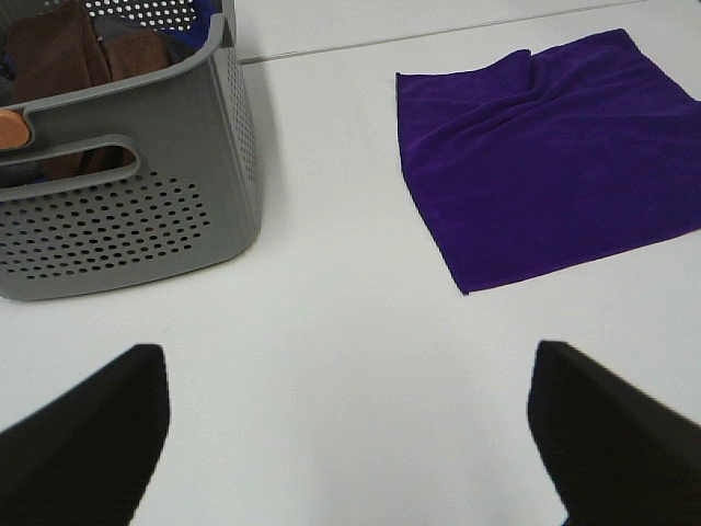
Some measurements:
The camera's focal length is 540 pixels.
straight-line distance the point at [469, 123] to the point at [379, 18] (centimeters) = 25.9
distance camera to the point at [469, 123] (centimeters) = 55.4
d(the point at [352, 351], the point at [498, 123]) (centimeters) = 29.1
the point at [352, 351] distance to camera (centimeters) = 40.4
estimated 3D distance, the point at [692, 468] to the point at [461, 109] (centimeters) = 53.4
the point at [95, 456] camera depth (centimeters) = 8.9
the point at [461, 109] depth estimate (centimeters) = 57.3
